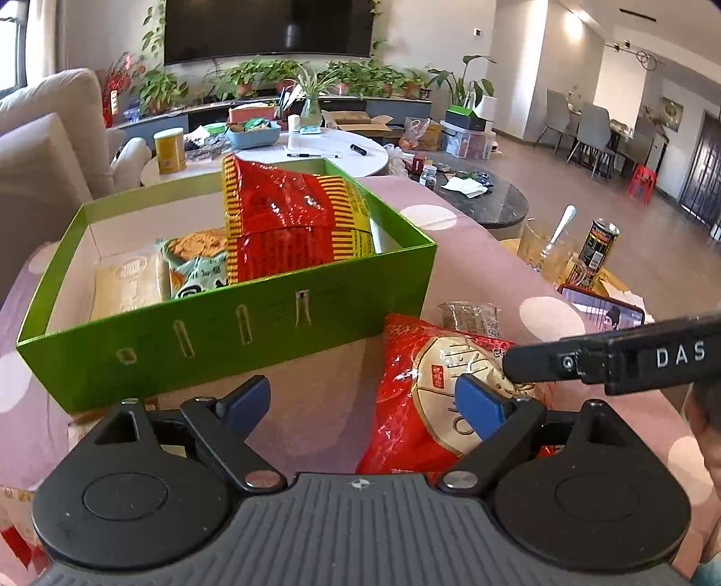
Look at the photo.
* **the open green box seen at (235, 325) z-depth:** 18.2 cm
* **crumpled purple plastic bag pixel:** Crumpled purple plastic bag not visible
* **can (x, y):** (597, 248)
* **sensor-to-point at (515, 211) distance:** 96.1 cm
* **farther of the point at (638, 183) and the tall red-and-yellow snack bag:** The point at (638, 183)
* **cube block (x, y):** Not in frame
